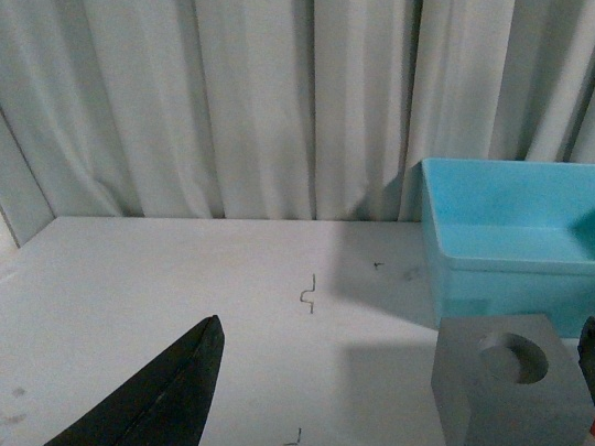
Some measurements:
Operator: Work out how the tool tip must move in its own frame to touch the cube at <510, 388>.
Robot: Right: 10.1 centimetres; down: 17.7 centimetres; forward: 12.9 centimetres.
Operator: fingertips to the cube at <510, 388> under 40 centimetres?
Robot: Yes.
